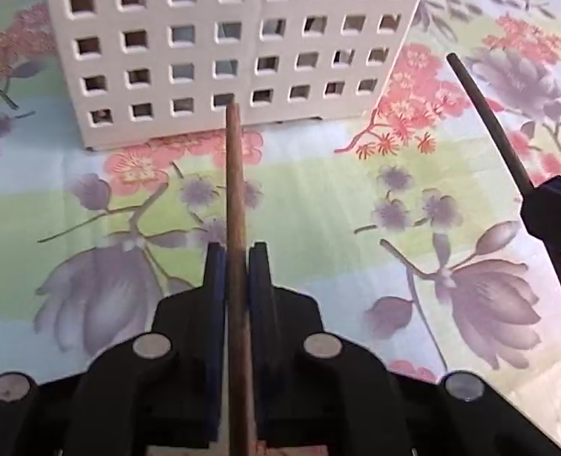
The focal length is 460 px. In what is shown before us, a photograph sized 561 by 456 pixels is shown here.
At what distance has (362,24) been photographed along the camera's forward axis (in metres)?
0.167

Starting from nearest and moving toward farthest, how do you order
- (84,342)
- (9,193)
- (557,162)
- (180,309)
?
(180,309) < (84,342) < (9,193) < (557,162)

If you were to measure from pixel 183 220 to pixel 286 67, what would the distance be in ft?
0.243

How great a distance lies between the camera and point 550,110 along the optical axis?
25.8cm

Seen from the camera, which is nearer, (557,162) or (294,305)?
(294,305)

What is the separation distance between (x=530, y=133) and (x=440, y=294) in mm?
131

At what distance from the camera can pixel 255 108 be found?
0.192 metres

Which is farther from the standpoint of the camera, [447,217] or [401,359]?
[447,217]

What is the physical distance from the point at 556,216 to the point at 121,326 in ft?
0.504

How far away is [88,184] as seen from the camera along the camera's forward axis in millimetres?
180

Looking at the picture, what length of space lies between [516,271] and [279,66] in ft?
0.458

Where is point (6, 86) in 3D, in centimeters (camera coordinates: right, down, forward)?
(-14.4, -7.0, 20.1)

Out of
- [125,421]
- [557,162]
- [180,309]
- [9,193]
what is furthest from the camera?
[557,162]

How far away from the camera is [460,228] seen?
0.198 metres

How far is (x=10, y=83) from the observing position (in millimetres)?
202

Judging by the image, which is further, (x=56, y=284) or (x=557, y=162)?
(x=557, y=162)

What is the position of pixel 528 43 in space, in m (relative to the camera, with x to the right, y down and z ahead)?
(0.199, -0.134, 0.300)

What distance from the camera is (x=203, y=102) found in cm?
18.0

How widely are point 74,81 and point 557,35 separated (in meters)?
0.379

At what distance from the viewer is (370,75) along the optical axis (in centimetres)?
19.5

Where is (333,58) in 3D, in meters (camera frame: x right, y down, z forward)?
(0.023, -0.069, 0.179)

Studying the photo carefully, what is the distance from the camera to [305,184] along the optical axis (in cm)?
19.7

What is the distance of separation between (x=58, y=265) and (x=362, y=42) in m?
0.150
